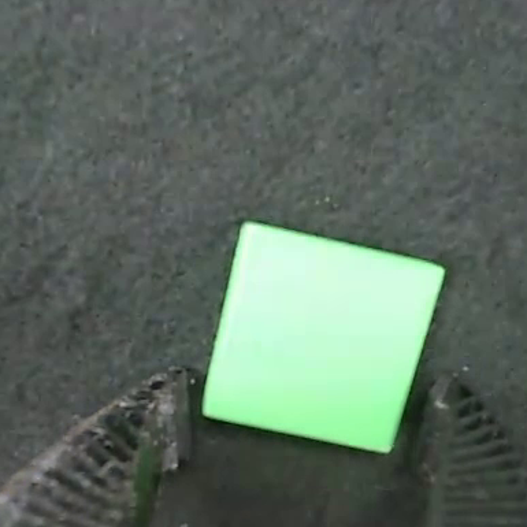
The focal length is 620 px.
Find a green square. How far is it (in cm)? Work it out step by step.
Location: (323, 327)
Opposite edges: (222, 317), (416, 361)
Span in the image = √((416 - 222)² + (361 - 317)²) = 199 px
Physical span ≈ 3.7 cm
Depth = focal length · physical span / span in the image = 620 · 3.7 / 199 = 11.5 cm
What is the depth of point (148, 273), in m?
0.114
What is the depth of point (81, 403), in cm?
11.8
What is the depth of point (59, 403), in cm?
11.7
